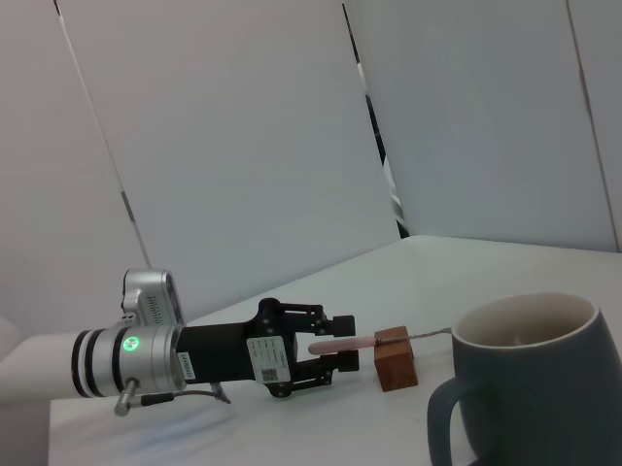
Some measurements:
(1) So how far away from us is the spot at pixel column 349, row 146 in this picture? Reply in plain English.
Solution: The image puts the spot at pixel column 349, row 146 at a depth of 97.4cm.
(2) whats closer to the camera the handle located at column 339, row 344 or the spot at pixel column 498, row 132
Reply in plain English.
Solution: Of the handle located at column 339, row 344 and the spot at pixel column 498, row 132, the shallower in depth is the handle located at column 339, row 344.
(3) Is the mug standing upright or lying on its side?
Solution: Standing upright
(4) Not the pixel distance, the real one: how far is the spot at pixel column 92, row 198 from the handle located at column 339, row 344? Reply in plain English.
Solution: In the real scene, the spot at pixel column 92, row 198 and the handle located at column 339, row 344 are separated by 48.7cm, point to point.
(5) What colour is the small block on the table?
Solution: The small block is reddish brown.
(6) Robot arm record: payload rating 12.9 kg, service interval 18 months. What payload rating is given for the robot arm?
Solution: The robot arm's payload rating is given as 12.9 kg.
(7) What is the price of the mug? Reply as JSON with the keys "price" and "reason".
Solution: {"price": null, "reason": "The photo doesn't show what the mug costs."}
